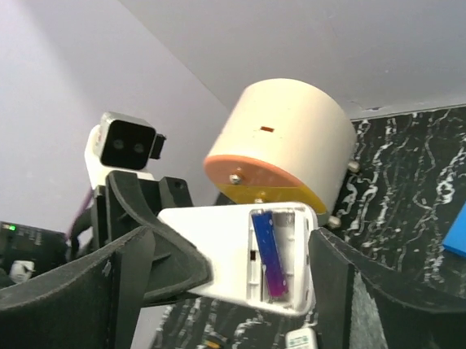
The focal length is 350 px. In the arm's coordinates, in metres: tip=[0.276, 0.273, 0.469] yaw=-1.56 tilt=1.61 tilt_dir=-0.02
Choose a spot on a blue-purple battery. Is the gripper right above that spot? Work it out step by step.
Blue-purple battery: pixel (262, 218)
Going straight down, the gripper lands at: (277, 269)
Offset right in the image ≈ 0.003 m
Offset up in the image ≈ 0.021 m
Image right, in the arm's axes = (cos(yaw), sin(yaw)) = (cos(-1.56), sin(-1.56)) = (0.011, -1.000)
Image up, in the arm's axes = (-sin(yaw), cos(yaw)) = (1.000, 0.011)
Move = offset right × image right + offset up × image up = 0.003 × (0.011, -1.000) + 0.021 × (1.000, 0.011) = (0.021, -0.003) m
Goal = tip + move = (0.276, 0.273) + (0.021, -0.003) = (0.297, 0.270) m
Length of the move = √(0.021² + (-0.003)²) = 0.021 m
Lined up (within 0.02 m)? 0.021 ≥ 0.02, so no
